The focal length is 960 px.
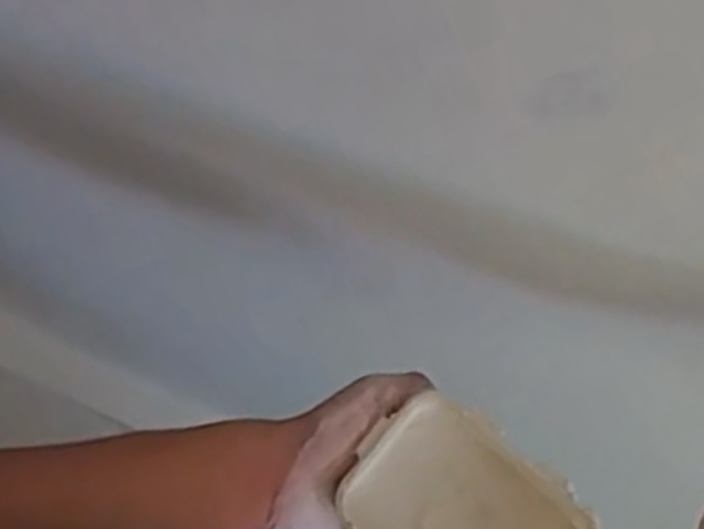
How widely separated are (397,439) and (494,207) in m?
0.155

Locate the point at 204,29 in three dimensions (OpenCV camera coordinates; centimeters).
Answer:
(-7.5, -12.2, 50.9)

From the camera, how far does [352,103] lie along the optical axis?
49.7 centimetres

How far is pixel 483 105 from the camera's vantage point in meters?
0.447

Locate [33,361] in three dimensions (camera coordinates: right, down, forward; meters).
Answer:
(-0.511, 0.156, 1.635)

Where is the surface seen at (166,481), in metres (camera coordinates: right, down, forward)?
(-0.098, 0.116, 0.533)

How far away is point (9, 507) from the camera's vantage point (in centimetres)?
49.9

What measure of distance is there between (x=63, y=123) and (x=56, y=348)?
965mm

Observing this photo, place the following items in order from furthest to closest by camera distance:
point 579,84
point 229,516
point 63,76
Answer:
point 63,76
point 229,516
point 579,84

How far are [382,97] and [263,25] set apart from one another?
0.224 ft

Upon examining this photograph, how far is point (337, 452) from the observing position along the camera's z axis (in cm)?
55.5

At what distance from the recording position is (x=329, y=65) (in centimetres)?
48.4

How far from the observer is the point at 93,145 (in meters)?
0.736

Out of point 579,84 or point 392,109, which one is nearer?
point 579,84

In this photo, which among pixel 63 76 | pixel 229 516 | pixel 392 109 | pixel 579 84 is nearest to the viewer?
pixel 579 84

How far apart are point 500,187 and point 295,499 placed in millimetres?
212

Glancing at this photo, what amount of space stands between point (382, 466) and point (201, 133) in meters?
0.234

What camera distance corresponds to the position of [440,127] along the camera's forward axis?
0.478 meters

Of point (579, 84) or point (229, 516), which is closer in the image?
point (579, 84)

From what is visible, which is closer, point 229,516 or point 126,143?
point 229,516

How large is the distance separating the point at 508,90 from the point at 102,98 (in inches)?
12.25

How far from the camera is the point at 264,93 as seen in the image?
0.533m

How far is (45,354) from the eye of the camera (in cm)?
162.9
